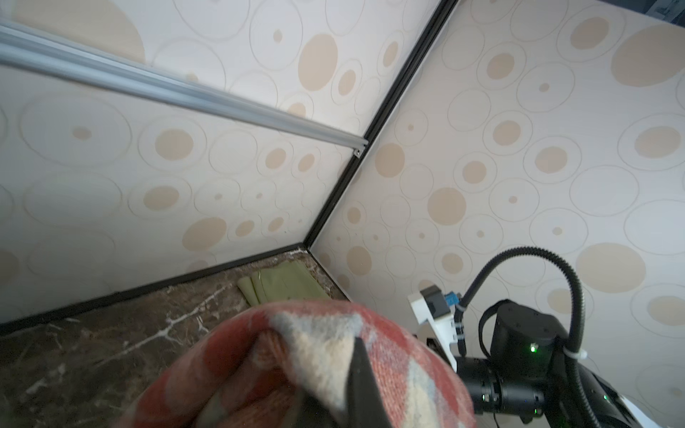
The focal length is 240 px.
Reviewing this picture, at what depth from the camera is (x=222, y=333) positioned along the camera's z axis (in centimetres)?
8.2

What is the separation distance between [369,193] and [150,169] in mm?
591

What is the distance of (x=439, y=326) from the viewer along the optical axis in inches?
12.04

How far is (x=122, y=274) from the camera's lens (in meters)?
0.499

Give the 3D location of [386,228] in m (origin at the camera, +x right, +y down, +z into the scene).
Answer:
(0.156, 0.045, 0.796)

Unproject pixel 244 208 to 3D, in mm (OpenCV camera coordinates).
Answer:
(-251, -13, 633)

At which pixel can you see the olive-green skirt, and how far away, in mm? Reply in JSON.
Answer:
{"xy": [285, 281], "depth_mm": 700}

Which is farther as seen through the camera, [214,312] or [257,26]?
[214,312]

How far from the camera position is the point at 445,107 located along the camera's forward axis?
2.145 feet

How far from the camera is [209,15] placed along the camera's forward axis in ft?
1.074

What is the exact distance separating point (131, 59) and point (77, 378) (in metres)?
0.457

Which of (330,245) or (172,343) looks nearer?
(172,343)

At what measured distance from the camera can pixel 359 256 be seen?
0.872m

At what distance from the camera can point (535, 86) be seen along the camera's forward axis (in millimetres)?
543

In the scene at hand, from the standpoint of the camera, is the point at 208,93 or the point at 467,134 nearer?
the point at 208,93

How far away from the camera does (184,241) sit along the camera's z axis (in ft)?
1.850

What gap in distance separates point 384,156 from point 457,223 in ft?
0.946

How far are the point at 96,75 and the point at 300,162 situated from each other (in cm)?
42.4
